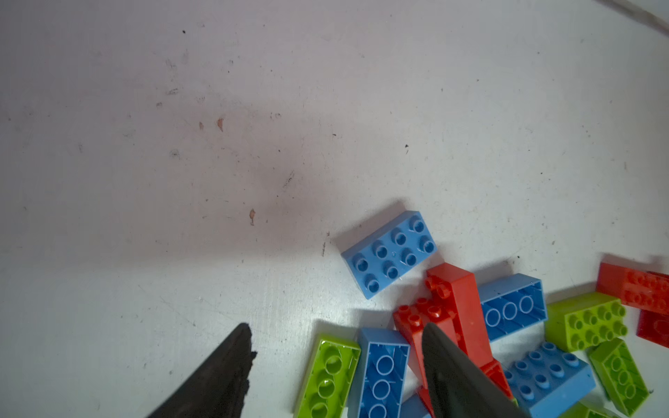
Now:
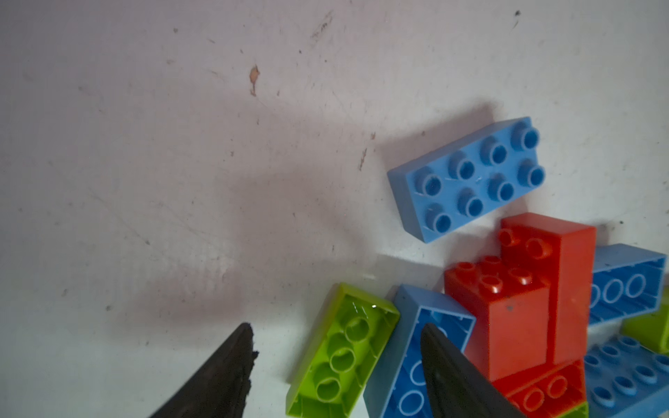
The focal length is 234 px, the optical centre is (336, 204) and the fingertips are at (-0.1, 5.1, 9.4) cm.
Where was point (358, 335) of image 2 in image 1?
[335, 369]
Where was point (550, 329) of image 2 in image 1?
[462, 345]
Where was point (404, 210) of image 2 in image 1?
[354, 278]
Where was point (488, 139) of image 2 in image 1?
[394, 229]
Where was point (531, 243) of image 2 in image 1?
[438, 288]
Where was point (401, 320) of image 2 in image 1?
[361, 354]
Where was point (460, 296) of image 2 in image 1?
[401, 330]
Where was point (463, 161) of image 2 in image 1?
[379, 247]
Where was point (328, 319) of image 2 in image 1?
[314, 360]
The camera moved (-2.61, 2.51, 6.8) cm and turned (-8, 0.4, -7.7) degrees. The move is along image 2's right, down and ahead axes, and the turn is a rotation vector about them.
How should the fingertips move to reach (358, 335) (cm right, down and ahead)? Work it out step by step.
Match in image 1: (335, 369)
Lens distortion: small
With the camera's turn undone = (335, 369) rotated by (8, -0.4, 7.7) degrees = (315, 323)
Disparity in x = 315 - 358 = -43 px
Pixels from centre = 315 - 336 = -21 px
Depth = (focal length * move right - pixels from centre * move ahead) / disparity = (234 * (-2.61) - (-21) * 6.8) / (-43) = (-610.74 - (-142.8)) / (-43) = -467.94 / (-43) = 10.9 cm
Right of the camera ≈ 1.0 cm
Down from the camera ≈ 5.7 cm
From the fingertips = (right, down, depth) - fingertips = (1.0, 5.7, 10.9) - (-0.1, 5.1, 9.4) = (1.1, 0.6, 1.5) cm
Would closing now pinch that exact spot? maybe
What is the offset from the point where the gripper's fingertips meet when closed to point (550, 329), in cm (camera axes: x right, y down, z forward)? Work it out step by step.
Match in image 1: (462, 345)
Lens distortion: small
With the camera's turn undone = (462, 345) rotated by (8, -0.4, 7.7) degrees = (434, 317)
Disparity in x = 434 - 550 = -116 px
Pixels from centre = 434 - 336 = 98 px
Depth = (focal length * move right - pixels from centre * move ahead) / disparity = (234 * (-2.61) - 98 * 6.8) / (-116) = (-610.74 - 666.4) / (-116) = -1277.14 / (-116) = 11.0 cm
Right of the camera ≈ 10.1 cm
Down from the camera ≈ 5.5 cm
From the fingertips = (right, down, depth) - fingertips = (10.1, 5.5, 11.0) - (-0.1, 5.1, 9.4) = (10.2, 0.4, 1.6) cm
Would closing now pinch that exact spot? no
